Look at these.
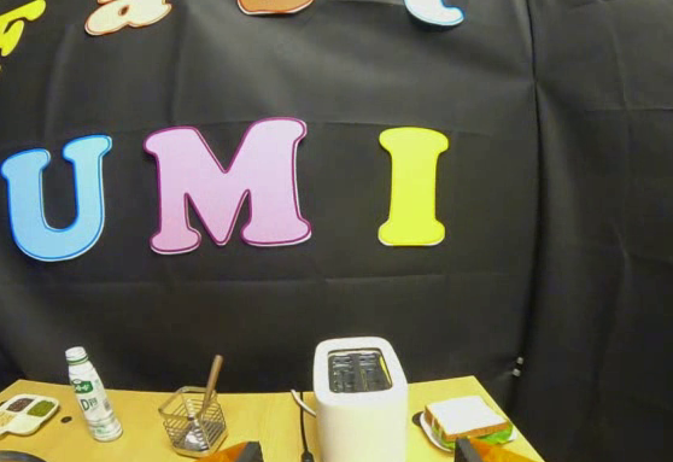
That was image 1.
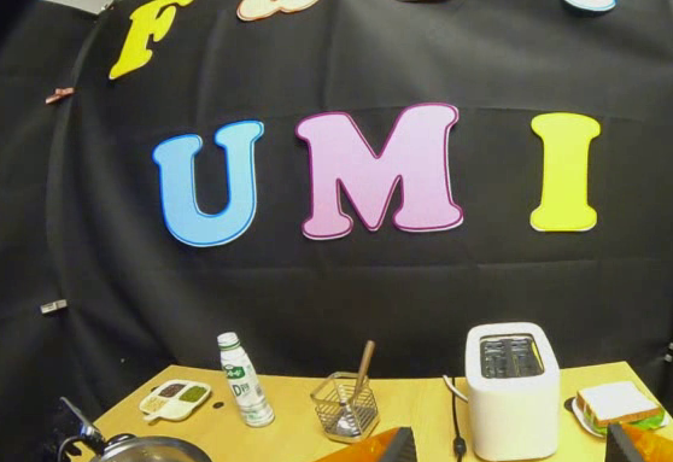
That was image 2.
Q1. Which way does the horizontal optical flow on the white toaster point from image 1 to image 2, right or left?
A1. right

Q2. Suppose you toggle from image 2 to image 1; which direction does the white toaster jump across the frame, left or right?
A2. left

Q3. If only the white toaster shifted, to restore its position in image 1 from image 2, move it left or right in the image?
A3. left

